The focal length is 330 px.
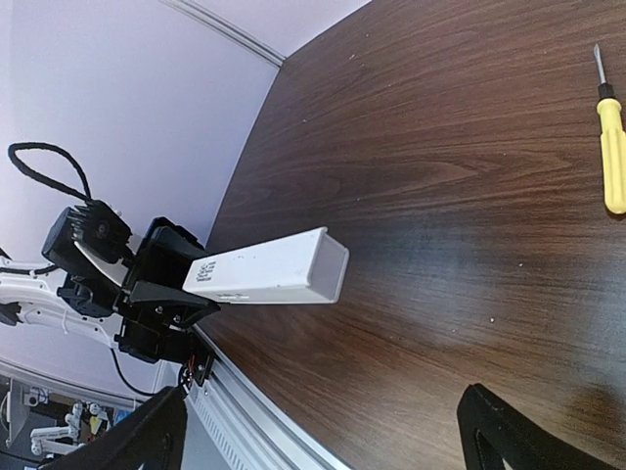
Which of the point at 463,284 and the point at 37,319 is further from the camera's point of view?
the point at 37,319

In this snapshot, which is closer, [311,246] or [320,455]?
[311,246]

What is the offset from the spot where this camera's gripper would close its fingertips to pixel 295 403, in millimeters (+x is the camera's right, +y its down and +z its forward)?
(-25, 126, 227)

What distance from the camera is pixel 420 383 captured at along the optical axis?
0.223 meters

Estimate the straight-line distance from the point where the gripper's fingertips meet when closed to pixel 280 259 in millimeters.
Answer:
82

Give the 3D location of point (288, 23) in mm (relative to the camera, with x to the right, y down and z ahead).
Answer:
(-77, -540, 742)

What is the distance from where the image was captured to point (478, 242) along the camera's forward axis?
0.753ft

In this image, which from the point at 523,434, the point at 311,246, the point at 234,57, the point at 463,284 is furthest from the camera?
the point at 234,57

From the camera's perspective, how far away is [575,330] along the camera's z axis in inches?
5.95

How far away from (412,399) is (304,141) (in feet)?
1.369

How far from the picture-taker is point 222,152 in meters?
0.810

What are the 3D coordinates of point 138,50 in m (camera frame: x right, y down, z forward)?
(-0.454, -0.462, 0.668)

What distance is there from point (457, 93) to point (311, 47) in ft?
1.740

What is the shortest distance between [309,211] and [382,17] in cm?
37.0

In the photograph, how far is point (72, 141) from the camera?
59.0 cm

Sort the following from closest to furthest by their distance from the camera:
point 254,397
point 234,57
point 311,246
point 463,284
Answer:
1. point 311,246
2. point 463,284
3. point 254,397
4. point 234,57

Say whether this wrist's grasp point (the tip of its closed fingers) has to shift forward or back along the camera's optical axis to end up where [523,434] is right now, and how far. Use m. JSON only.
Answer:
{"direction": "back", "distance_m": 0.034}

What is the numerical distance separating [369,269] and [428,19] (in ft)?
1.163

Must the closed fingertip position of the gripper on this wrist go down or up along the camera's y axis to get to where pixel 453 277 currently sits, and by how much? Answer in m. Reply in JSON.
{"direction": "up", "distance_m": 0.021}

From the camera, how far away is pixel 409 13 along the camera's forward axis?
0.423m

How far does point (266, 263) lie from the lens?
6.62 inches

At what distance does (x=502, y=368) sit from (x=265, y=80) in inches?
36.13

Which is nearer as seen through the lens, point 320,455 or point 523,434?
point 523,434

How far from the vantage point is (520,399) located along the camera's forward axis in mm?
161

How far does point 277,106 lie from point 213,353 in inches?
20.96

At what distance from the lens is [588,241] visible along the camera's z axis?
16.2 cm

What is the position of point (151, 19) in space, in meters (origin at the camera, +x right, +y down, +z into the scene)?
(-0.443, -0.568, 0.678)
